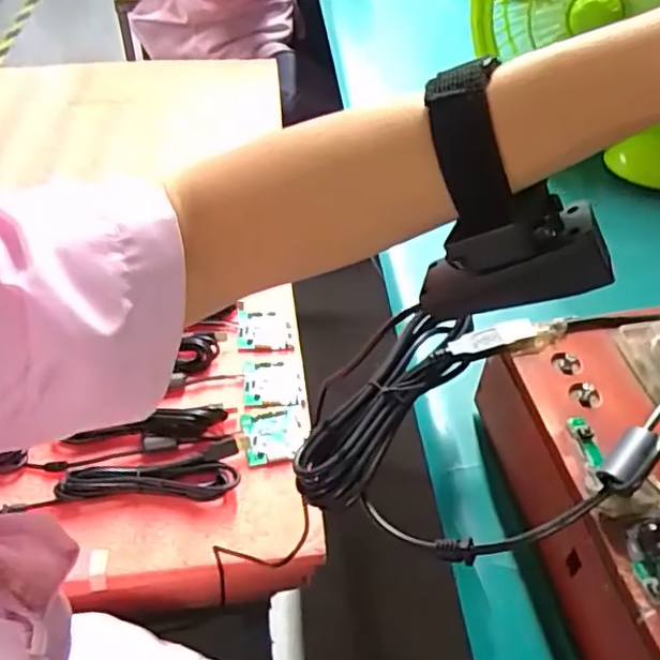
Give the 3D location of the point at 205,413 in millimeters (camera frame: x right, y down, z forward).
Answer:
(-113, 75, 570)

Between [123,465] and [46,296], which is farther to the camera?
[123,465]

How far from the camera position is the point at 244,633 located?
0.623 m

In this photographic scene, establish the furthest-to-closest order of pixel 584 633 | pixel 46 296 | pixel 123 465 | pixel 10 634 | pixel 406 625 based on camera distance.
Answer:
pixel 406 625, pixel 123 465, pixel 584 633, pixel 10 634, pixel 46 296

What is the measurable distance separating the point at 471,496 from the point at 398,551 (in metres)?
0.613

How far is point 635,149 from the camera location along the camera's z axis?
61.1 centimetres

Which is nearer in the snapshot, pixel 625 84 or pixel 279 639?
pixel 625 84

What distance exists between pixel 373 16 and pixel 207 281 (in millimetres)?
968

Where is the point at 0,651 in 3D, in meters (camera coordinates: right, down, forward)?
(-0.123, 0.121, 0.237)

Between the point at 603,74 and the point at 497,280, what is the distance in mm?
77

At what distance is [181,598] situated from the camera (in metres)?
0.566

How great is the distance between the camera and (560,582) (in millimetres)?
325

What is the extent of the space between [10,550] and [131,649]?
217 millimetres

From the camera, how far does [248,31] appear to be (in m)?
1.241

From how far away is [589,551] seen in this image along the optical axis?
1.037ft

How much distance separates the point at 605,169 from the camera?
617 mm

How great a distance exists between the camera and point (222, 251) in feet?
0.886

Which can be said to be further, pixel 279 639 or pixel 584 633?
pixel 279 639

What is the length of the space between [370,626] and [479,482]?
2.304 ft

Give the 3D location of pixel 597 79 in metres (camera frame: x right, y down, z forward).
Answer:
(0.086, -0.080, 0.203)

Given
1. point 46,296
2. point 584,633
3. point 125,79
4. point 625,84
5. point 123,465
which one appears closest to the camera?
point 625,84

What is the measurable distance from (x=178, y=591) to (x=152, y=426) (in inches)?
5.71

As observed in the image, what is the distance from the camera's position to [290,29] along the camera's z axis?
1.286 m
